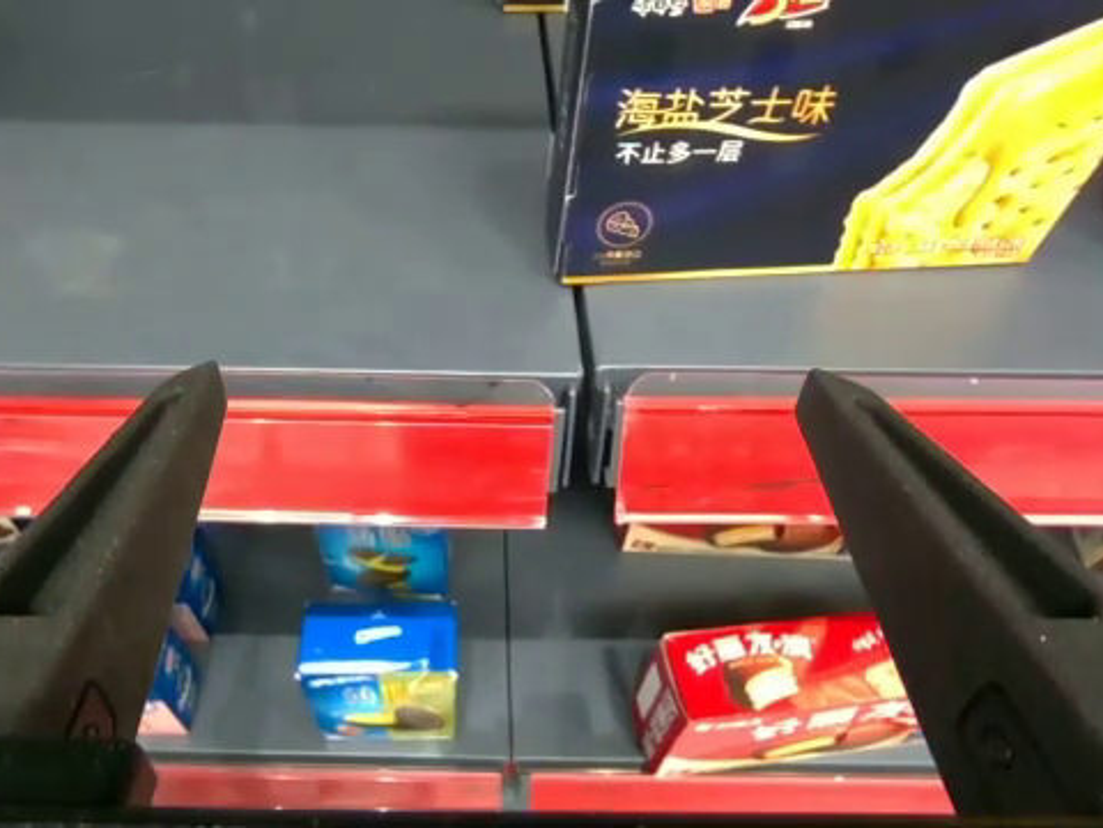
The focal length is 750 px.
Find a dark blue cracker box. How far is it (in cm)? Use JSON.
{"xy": [378, 647], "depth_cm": 45.6}
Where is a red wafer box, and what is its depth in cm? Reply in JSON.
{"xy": [770, 691], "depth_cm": 45.0}
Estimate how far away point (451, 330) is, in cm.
23.1
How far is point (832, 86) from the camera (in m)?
0.191
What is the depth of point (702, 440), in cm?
21.3
